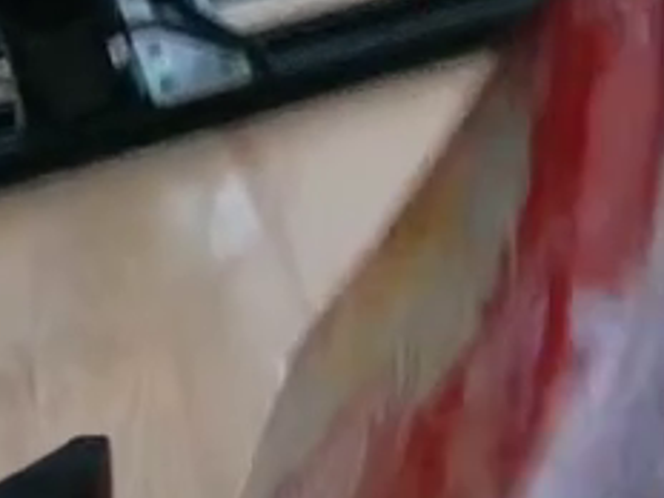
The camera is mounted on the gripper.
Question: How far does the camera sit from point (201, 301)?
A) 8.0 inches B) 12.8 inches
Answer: B

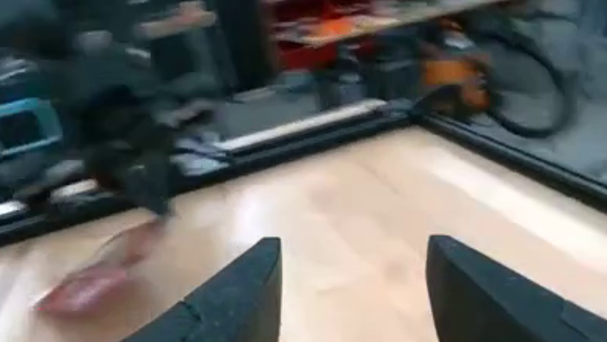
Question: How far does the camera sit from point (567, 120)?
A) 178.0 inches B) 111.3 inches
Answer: B

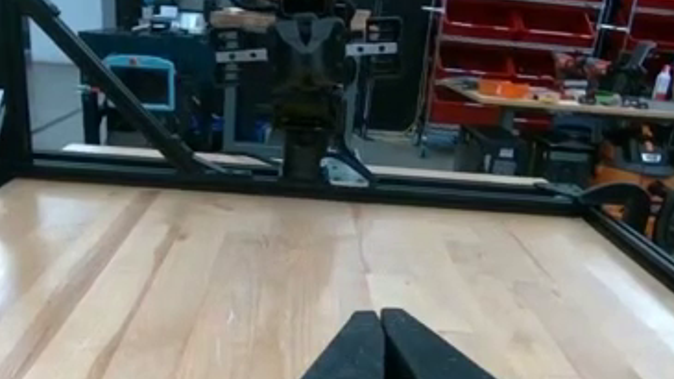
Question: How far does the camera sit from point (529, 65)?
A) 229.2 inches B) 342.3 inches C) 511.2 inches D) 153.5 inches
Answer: D

